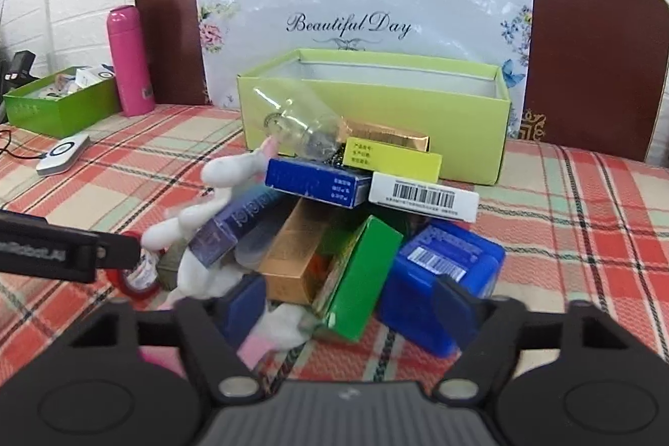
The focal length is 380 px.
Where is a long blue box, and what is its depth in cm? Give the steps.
Position in the image: (316, 181)
Endpoints: (267, 170), (368, 192)
Size in pixels = √((368 − 267)² + (192 − 170)²) = 103 px
Actual size ≈ 6.2 cm
Distance = focal length × actual size / size in pixels = 380 × 6.2 / 103 = 22.9 cm
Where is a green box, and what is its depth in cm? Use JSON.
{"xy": [357, 280], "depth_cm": 17.0}
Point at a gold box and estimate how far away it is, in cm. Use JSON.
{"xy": [296, 259], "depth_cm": 21.2}
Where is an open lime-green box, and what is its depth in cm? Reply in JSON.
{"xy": [376, 113], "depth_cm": 34.1}
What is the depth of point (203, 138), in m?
0.454
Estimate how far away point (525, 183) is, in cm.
35.5
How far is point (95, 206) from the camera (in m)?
0.324
